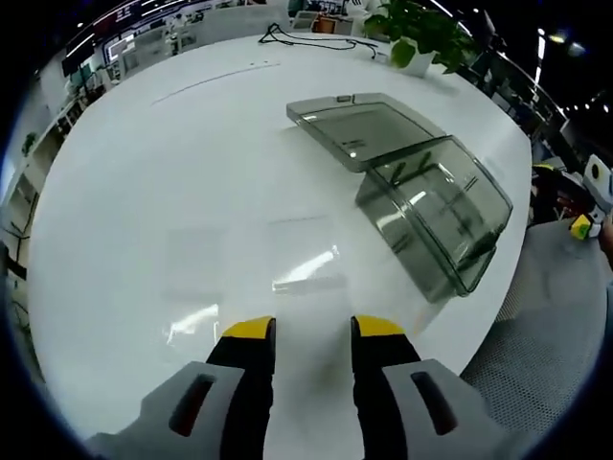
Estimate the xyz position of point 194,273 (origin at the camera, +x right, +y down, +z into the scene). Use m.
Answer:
(-0.086, 0.033, 0.128)

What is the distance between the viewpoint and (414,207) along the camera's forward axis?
17.6cm

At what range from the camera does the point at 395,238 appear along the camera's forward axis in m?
0.144

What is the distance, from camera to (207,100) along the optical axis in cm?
23.8

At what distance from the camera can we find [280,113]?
0.739ft

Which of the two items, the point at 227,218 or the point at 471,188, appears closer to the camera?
the point at 227,218

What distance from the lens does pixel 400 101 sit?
0.988 ft

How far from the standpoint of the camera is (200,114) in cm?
21.7

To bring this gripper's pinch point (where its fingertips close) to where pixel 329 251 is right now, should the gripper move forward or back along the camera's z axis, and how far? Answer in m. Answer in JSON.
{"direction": "forward", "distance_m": 0.032}

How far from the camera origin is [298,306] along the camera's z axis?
0.128 metres

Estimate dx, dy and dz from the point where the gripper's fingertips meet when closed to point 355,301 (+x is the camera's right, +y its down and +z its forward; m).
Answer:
(0.027, -0.008, 0.017)

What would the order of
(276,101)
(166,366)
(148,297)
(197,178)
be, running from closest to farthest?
(166,366)
(148,297)
(197,178)
(276,101)

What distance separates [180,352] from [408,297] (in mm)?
174

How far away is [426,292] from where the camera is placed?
0.139 meters

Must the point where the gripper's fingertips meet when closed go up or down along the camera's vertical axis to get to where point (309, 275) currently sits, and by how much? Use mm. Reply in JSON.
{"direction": "up", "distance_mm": 26}

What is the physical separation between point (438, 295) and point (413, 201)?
93mm

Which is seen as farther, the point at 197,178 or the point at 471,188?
the point at 471,188

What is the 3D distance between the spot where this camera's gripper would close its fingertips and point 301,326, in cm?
1.3

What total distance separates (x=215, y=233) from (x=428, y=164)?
0.762 feet

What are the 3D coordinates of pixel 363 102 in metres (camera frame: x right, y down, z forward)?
(0.067, -0.164, 0.219)

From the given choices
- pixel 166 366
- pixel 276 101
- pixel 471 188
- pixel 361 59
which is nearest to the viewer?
pixel 166 366

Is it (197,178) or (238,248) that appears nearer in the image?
(238,248)

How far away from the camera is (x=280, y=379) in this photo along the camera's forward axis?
10.3 centimetres

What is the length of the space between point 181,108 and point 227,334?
0.324 meters

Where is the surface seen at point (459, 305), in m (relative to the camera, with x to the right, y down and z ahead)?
(0.132, 0.069, 0.136)

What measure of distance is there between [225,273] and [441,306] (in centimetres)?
17.3

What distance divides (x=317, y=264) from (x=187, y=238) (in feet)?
0.344
